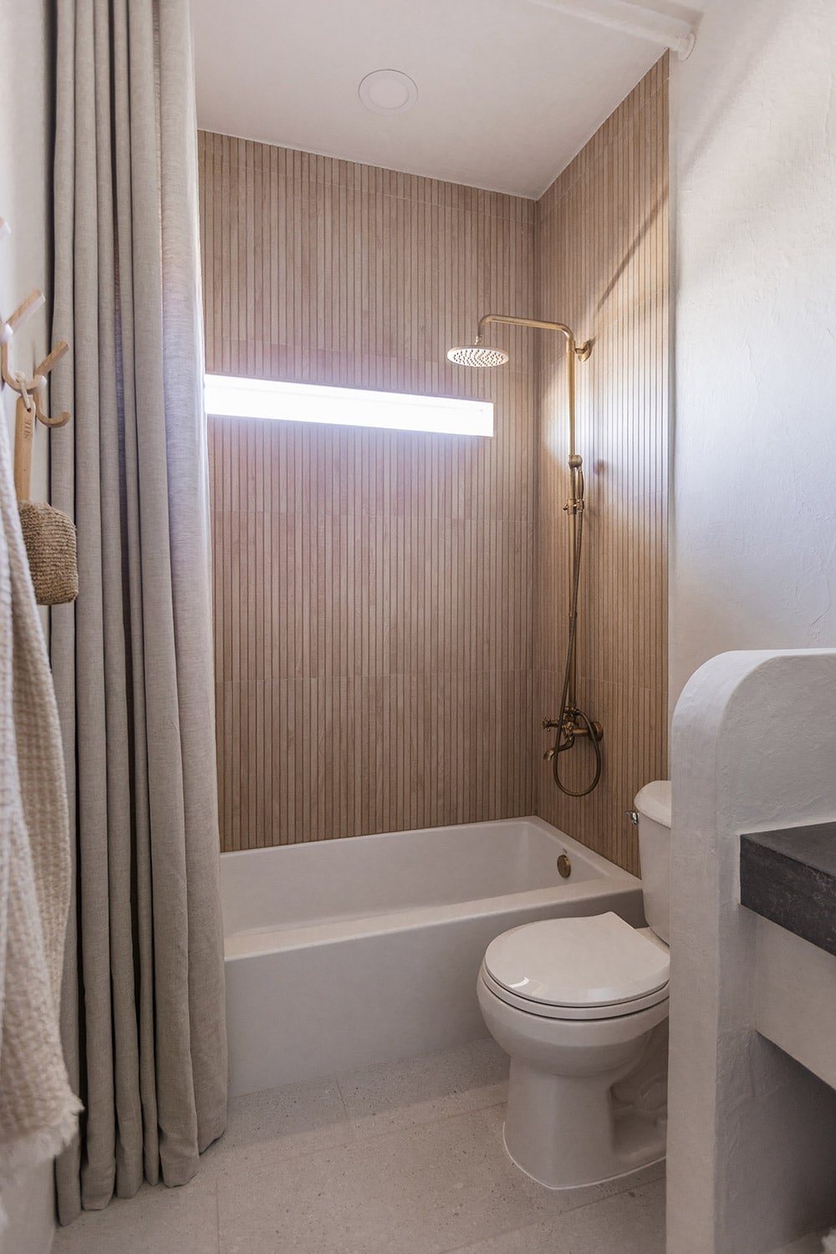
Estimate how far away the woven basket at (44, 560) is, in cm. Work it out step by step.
Edge pixels: (43, 503), (62, 605)
Actual size ≈ 13.2 cm
Apparent size = √((62 - 43)² + (605 - 503)²) = 104 px
Focal length ≈ 710 px
Distance = focal length × actual size / apparent size = 710 × 13.2 / 104 = 90.1 cm
